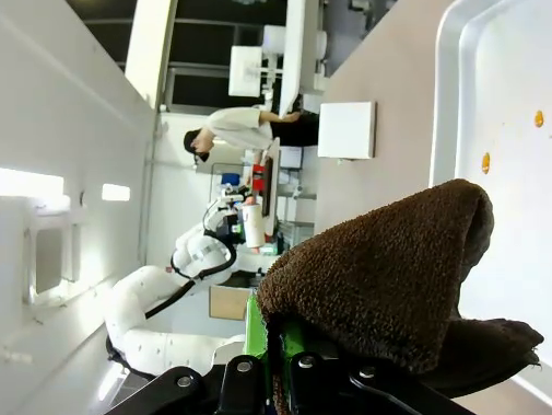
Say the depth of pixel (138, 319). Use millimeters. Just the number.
985
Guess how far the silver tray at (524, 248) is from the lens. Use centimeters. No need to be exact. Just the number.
30
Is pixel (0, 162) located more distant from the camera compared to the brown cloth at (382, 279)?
Yes
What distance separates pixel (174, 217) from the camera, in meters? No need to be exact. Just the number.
5.36
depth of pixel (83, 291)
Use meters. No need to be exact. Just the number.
3.50
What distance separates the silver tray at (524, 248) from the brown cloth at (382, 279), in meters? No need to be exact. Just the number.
0.26
